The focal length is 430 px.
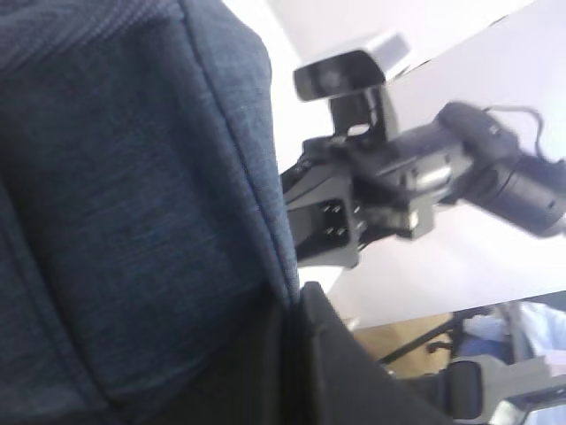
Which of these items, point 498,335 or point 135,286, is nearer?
point 135,286

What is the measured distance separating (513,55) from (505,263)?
551mm

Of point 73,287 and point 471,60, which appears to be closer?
point 73,287

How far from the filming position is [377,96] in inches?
11.44

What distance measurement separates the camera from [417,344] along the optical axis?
1.64 m

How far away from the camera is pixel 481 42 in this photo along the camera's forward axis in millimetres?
1094

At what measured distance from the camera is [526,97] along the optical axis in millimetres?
1084

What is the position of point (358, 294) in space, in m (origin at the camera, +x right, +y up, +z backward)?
(0.251, -0.320, -1.450)

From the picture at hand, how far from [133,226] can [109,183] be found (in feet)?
0.03

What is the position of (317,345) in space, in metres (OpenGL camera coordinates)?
(0.007, -0.029, -0.084)

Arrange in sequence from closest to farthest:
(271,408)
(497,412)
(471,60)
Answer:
(271,408), (497,412), (471,60)

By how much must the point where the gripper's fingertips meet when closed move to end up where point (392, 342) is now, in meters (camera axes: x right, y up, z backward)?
(0.420, -0.522, -1.574)

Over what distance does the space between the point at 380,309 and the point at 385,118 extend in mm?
1238

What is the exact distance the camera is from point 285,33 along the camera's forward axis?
0.84m

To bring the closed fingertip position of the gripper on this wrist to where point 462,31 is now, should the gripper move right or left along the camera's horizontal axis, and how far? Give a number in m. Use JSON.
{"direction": "right", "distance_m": 0.447}

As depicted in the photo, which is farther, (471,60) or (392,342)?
(392,342)

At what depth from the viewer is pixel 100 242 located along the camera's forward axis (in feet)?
0.30

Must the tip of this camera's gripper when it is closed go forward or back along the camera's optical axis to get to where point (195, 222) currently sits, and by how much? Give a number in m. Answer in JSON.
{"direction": "back", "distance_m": 0.024}

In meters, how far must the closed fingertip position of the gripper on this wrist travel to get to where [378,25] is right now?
1.03

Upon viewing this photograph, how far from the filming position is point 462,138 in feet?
1.03

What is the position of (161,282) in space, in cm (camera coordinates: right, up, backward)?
(-2.7, -1.8, -9.6)

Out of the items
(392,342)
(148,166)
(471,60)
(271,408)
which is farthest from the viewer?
(392,342)

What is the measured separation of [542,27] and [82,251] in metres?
1.21

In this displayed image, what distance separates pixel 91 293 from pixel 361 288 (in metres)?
1.40

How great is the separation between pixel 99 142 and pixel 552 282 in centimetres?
136.1

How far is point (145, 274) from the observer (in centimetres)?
9.5

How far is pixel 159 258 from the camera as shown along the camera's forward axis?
0.10 metres
